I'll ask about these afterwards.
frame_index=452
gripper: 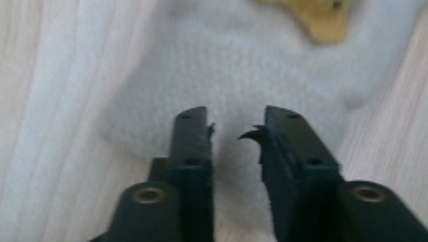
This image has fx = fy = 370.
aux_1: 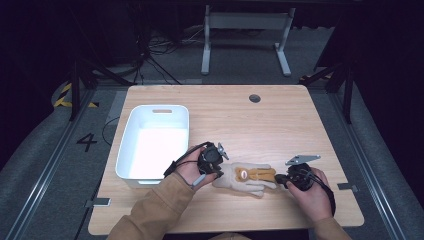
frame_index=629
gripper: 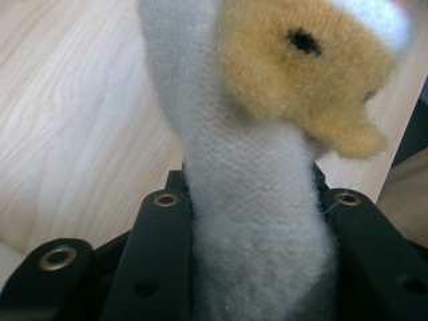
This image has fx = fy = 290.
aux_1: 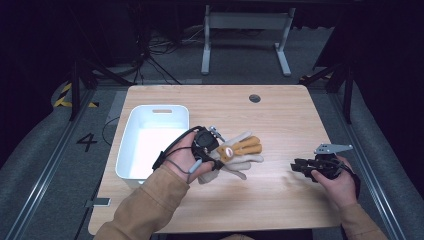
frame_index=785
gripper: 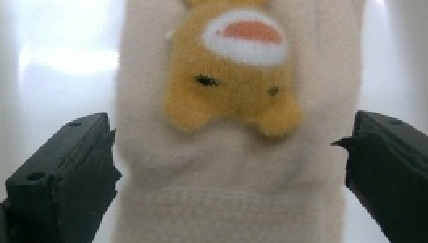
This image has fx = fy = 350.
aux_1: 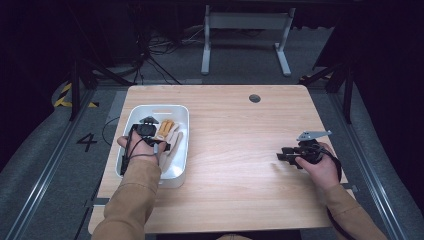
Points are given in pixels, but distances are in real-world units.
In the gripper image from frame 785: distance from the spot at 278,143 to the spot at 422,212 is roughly 5.5 centimeters
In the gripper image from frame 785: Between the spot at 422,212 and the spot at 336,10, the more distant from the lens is the spot at 336,10.
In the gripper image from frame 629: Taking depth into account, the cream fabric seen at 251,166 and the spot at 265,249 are 1.9 centimeters apart.
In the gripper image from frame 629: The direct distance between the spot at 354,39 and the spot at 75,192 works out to 21.8 centimeters.
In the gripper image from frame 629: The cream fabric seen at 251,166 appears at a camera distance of 6.8 centimeters.
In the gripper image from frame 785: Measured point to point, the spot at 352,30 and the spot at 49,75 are 13.8 centimeters apart.
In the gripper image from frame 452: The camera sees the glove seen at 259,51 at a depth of 13.1 centimeters.
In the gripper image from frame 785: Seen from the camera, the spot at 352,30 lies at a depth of 15.9 centimeters.
